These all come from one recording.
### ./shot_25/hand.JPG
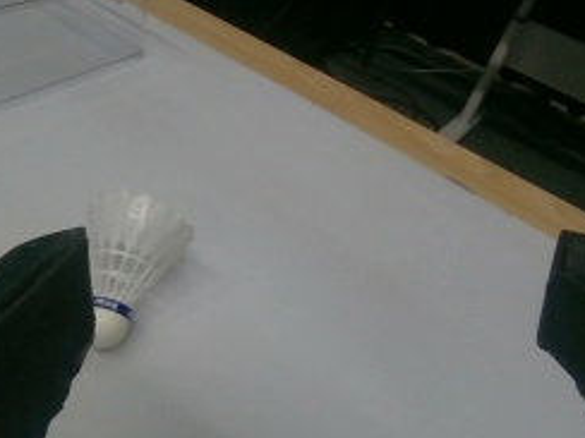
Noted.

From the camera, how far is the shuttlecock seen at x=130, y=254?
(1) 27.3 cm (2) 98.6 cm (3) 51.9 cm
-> 1
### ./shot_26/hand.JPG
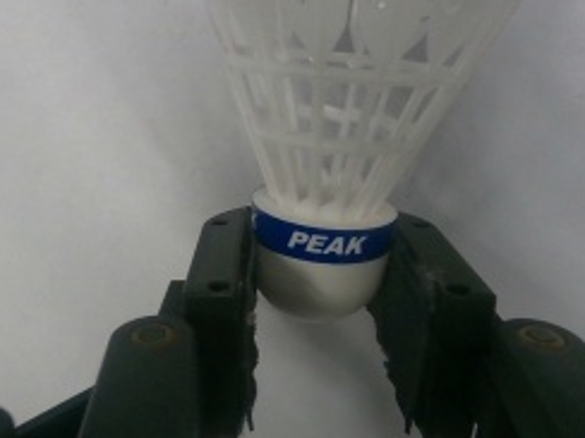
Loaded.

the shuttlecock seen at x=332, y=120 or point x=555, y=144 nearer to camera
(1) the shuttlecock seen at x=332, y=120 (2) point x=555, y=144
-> 1
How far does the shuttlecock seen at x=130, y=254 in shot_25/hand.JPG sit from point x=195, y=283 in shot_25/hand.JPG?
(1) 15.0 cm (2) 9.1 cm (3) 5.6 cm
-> 3
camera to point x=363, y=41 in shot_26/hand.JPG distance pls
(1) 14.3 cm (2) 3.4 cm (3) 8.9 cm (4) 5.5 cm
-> 4
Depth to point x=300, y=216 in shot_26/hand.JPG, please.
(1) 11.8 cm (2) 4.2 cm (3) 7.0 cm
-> 3
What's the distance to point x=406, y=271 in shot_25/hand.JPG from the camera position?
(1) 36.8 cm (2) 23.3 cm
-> 1
